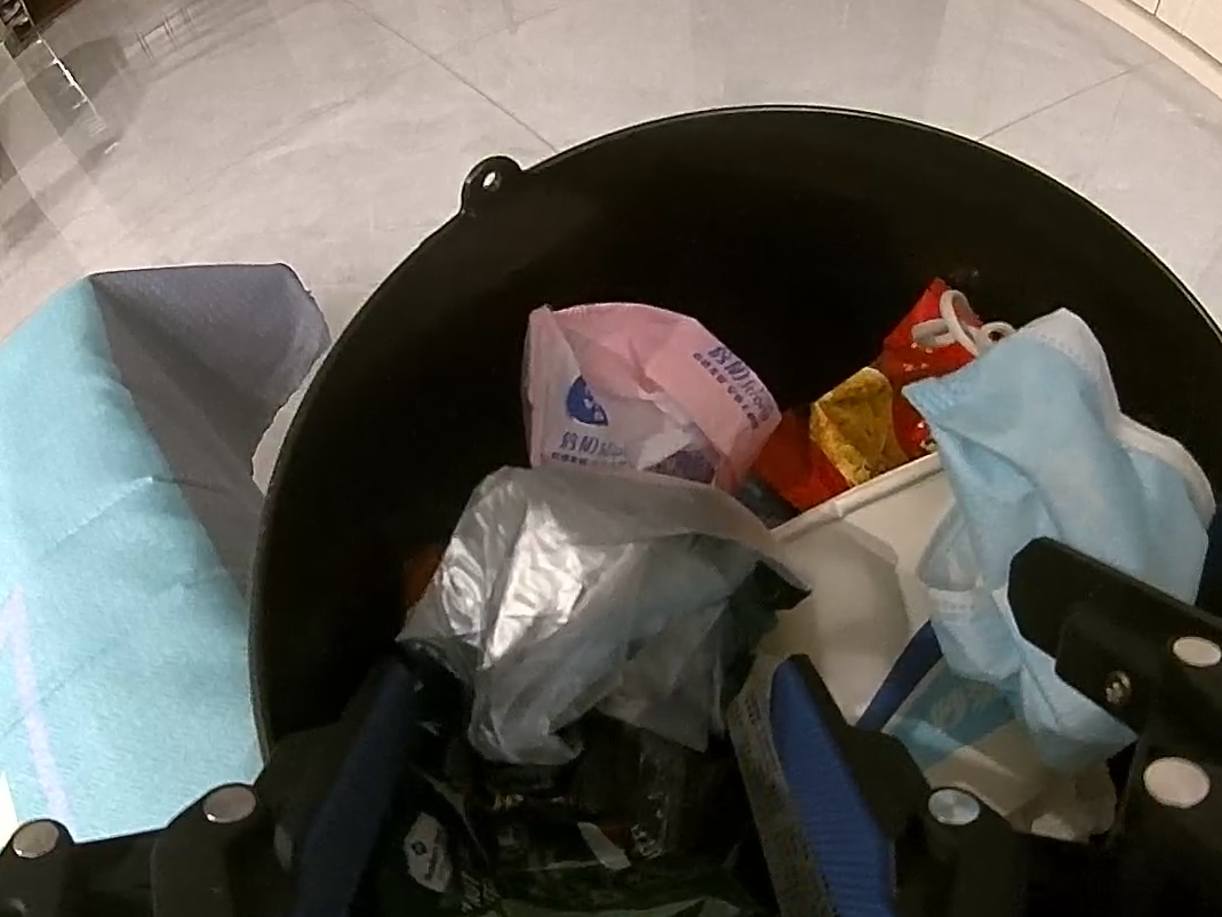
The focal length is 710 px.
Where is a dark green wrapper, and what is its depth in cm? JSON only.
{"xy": [549, 890], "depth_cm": 9.7}
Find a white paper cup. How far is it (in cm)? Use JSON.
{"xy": [857, 558], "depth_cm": 14.8}
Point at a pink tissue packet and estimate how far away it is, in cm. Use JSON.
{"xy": [640, 398], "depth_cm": 16.9}
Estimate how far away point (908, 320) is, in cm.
19.4
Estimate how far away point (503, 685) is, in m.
0.11
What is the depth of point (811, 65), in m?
0.77
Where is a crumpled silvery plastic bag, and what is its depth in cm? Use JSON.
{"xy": [572, 604], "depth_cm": 10.6}
